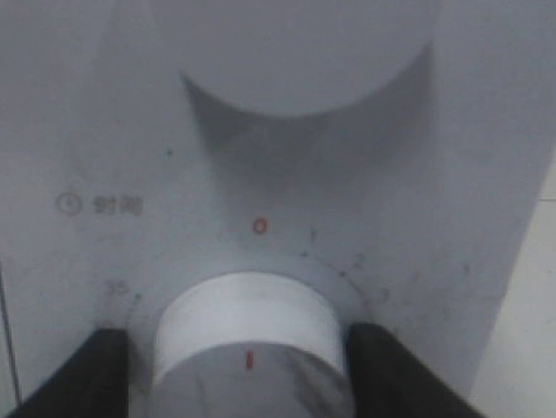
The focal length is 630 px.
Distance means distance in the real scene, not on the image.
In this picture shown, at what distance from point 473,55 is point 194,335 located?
0.207 ft

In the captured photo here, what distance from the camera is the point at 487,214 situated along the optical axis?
11.3cm

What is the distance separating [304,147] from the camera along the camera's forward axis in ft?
0.34

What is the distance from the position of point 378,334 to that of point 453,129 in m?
0.04

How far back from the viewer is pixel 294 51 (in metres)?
0.08

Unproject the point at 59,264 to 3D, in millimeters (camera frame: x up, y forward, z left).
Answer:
(-10, 112, 39)

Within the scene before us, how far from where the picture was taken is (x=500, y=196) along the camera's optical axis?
111 mm

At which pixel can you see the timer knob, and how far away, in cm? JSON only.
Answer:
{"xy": [250, 366], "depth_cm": 10.6}

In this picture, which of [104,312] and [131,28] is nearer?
[131,28]

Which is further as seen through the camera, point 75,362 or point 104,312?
point 104,312

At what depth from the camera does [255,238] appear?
0.11 m

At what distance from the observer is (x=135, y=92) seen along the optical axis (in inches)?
3.80

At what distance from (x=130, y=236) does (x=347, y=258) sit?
0.04 m

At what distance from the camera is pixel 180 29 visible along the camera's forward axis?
0.08m

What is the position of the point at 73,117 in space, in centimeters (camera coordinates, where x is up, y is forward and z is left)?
(1.4, 9.8, 3.2)

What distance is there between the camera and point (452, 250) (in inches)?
4.58

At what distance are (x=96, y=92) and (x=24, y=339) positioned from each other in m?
0.05
